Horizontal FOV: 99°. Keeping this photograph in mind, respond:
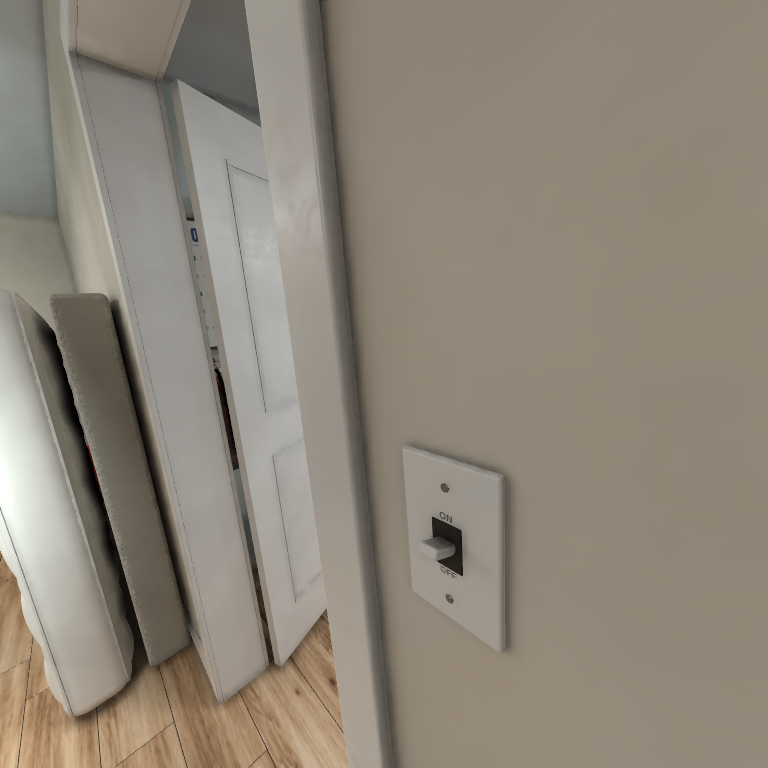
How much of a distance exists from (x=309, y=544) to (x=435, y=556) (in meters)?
1.43

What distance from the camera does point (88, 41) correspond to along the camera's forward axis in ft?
2.51

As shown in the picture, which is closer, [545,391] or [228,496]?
[545,391]

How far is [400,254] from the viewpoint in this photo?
0.20 m

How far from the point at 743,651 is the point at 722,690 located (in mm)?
21

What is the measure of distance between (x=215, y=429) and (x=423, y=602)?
3.396 feet

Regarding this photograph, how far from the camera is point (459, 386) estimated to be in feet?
0.60

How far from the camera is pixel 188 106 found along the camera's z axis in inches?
36.19

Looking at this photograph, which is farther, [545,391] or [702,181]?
[545,391]

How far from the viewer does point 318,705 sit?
116.9cm

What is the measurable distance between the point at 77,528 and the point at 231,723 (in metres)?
0.86

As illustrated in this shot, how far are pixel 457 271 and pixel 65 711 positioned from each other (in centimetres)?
196.6

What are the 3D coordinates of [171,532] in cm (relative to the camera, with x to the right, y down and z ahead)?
(-88.4, 61.8, 135.5)

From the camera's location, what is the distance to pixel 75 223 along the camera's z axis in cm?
173.9

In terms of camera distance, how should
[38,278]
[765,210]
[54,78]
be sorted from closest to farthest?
[765,210], [54,78], [38,278]

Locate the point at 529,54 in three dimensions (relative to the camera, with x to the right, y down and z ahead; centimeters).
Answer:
(5.8, -13.0, 12.9)

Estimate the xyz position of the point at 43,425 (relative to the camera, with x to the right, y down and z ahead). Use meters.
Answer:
(-1.078, 0.131, 1.031)

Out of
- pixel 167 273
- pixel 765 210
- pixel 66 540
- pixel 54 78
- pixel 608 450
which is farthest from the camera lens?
pixel 54 78

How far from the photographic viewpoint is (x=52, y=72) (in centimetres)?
119.3

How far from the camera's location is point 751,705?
0.12 m

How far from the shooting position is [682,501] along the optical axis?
0.12 m

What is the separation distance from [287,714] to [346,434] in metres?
1.48

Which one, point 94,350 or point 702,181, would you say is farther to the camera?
point 94,350
